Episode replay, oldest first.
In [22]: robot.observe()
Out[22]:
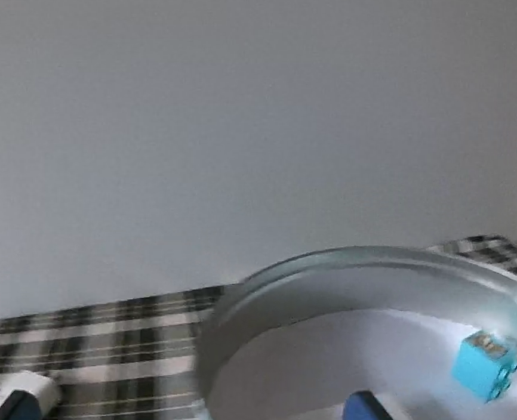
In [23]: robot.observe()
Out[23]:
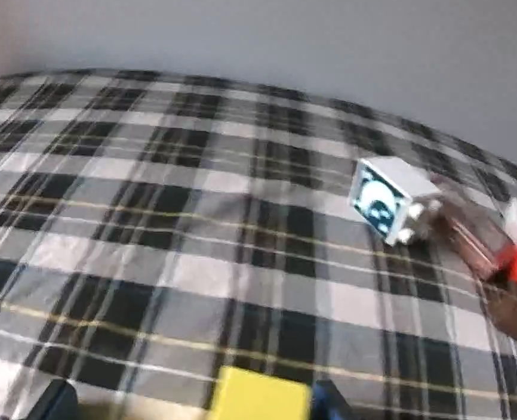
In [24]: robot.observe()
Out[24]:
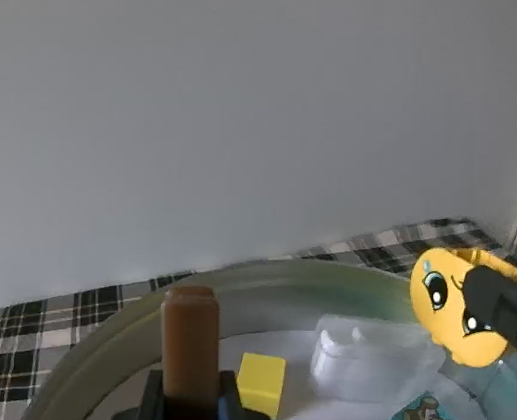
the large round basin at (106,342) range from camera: 17 centimetres.
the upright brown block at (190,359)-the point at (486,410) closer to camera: The upright brown block at (190,359).
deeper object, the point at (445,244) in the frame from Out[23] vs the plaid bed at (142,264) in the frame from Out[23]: The point at (445,244) in the frame from Out[23].
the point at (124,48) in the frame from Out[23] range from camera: 33 centimetres.
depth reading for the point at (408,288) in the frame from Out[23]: 17 centimetres.
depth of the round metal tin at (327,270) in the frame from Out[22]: 30 centimetres.
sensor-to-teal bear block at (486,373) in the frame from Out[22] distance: 19 centimetres.
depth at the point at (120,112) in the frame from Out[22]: 32 centimetres.
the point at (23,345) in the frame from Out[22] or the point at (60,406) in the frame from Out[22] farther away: The point at (23,345) in the frame from Out[22].
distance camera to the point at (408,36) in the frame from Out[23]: 30 centimetres.
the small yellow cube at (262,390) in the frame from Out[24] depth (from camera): 17 centimetres.
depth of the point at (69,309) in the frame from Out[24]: 27 centimetres.
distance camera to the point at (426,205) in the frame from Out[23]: 18 centimetres.
